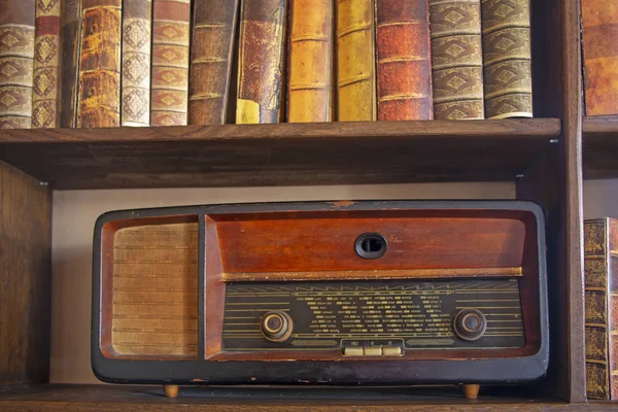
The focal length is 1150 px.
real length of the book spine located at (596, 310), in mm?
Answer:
Roughly 230 mm.
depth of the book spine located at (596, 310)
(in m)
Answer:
Roughly 1.499 m.
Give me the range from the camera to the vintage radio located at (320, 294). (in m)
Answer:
Roughly 1.519 m.
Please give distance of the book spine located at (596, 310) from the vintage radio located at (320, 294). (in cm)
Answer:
Roughly 35.9 cm.
